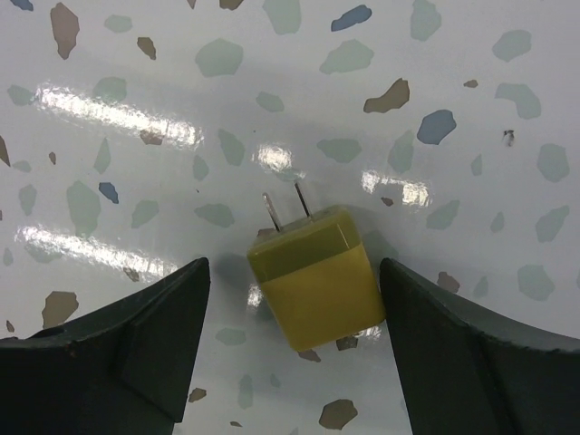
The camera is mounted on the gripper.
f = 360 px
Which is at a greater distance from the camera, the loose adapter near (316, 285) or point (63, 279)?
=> That would be point (63, 279).
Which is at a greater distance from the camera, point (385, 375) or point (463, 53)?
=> That would be point (385, 375).
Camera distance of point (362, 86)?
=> Roughly 14.2 cm.
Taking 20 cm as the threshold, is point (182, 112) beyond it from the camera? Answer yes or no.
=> no
